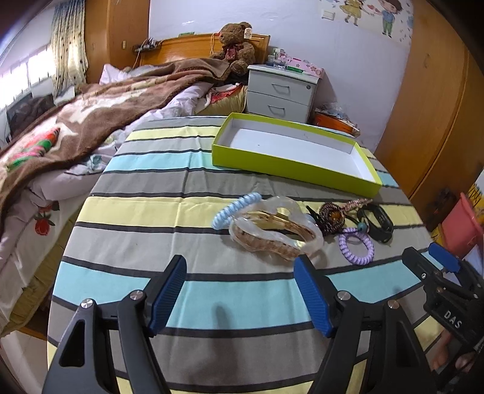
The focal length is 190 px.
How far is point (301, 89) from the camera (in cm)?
82.6
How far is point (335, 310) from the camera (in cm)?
6.7
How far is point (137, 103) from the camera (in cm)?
65.4
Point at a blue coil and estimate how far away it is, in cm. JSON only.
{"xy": [222, 219], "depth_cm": 16.6}
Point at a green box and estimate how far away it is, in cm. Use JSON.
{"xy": [251, 142], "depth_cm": 32.2}
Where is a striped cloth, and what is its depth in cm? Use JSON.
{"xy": [239, 331], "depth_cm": 12.9}
